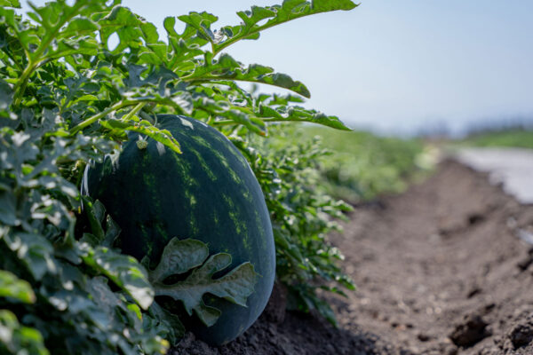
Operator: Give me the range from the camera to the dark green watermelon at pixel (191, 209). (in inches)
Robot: approx. 33.6 inches
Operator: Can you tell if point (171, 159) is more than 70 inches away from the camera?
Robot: no
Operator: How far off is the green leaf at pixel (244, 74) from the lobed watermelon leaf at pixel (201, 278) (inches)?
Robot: approx. 10.0 inches
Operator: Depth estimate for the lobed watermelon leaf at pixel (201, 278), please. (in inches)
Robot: approx. 33.3 inches
